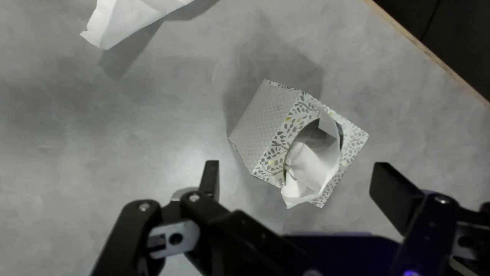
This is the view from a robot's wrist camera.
Q: If you measured the white tissue at (312, 160) with a tape, what would you get along its longest side?
a) 0.109 m
b) 0.054 m
A: a
Q: Would you say the white tissue at (312, 160) is wider than 0.1 m?
a) Yes
b) No
A: b
